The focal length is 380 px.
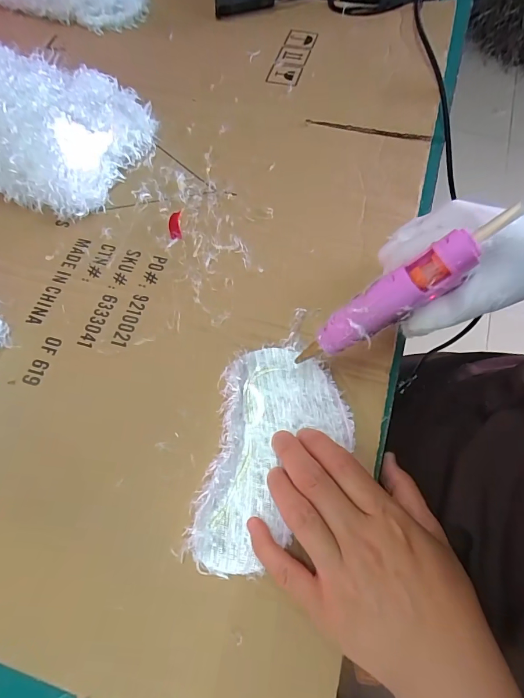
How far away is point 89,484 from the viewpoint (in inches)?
9.64

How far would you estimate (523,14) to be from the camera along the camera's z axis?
1.816 metres

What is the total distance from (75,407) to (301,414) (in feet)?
0.524

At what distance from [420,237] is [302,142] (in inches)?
8.05

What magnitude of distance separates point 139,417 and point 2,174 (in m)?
0.245

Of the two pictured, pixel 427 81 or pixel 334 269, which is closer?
pixel 334 269

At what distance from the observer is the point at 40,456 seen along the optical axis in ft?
0.831

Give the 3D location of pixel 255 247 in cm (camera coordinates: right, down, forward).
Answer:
(-0.6, -8.6, 32.2)

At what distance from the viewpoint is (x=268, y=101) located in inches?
16.10

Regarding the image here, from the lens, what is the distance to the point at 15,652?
0.695 ft

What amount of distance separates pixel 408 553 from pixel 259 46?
0.524 meters

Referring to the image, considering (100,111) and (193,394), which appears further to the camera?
(100,111)

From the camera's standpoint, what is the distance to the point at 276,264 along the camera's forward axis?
0.315 metres

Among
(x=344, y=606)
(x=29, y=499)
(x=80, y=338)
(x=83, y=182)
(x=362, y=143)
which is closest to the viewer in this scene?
(x=344, y=606)

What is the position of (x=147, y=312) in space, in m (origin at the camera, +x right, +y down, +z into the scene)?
(-0.091, -0.029, 0.300)

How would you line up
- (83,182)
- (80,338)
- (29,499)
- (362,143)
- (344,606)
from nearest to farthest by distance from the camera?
(344,606)
(29,499)
(80,338)
(83,182)
(362,143)

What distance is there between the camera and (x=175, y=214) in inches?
13.30

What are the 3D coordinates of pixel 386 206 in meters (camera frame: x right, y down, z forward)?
(0.113, -0.129, 0.342)

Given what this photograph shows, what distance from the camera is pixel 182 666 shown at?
0.674ft

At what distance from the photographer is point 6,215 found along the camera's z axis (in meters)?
0.352

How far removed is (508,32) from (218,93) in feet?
7.612

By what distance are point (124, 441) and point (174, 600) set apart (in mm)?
100
